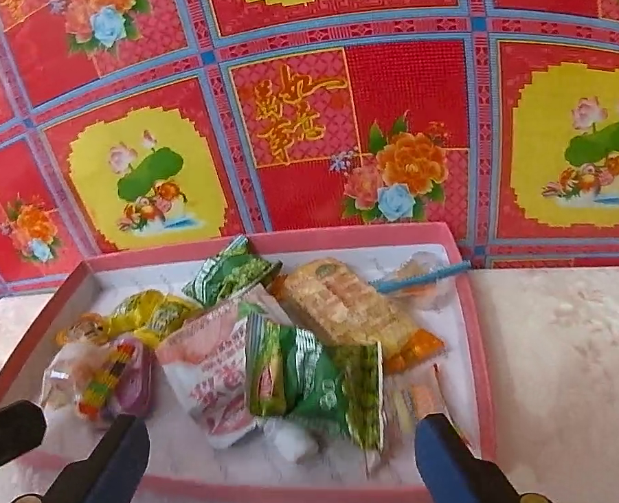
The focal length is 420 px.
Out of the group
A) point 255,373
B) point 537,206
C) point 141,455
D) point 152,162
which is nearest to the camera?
point 141,455

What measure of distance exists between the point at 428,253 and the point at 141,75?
8.23 inches

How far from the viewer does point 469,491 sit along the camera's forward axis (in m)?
0.07

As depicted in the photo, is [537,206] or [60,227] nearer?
[537,206]

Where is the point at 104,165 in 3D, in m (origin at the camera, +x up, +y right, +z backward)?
(0.064, -0.140, -0.265)

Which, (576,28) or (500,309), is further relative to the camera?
(500,309)

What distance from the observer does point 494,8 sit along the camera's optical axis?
0.586 ft

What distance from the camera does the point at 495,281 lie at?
0.830ft

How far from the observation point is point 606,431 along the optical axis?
149 millimetres

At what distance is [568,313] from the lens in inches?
8.46

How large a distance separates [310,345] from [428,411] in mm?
57

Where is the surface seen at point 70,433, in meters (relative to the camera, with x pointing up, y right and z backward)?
(-0.104, -0.141, -0.203)

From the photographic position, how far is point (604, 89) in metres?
0.19

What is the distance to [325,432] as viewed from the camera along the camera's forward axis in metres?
0.18

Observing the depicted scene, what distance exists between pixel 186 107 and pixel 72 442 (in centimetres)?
21.0

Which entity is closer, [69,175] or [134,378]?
[134,378]

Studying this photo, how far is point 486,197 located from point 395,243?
66 millimetres

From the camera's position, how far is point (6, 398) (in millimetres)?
210

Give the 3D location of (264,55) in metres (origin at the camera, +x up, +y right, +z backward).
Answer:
(0.109, -0.023, -0.215)

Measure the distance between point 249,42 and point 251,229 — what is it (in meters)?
0.13

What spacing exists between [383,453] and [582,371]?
11.6 cm

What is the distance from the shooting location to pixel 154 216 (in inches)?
11.29

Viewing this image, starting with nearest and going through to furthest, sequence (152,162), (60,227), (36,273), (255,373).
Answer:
1. (255,373)
2. (152,162)
3. (60,227)
4. (36,273)
